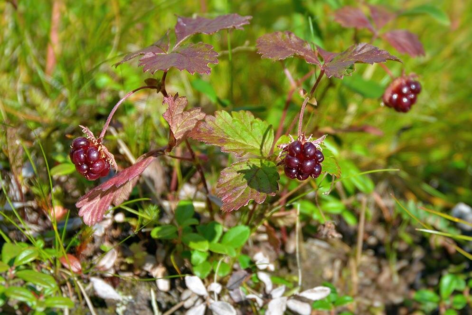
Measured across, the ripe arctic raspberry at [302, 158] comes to 0.4 inches.
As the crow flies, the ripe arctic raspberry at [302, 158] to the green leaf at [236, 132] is 1.0 inches.
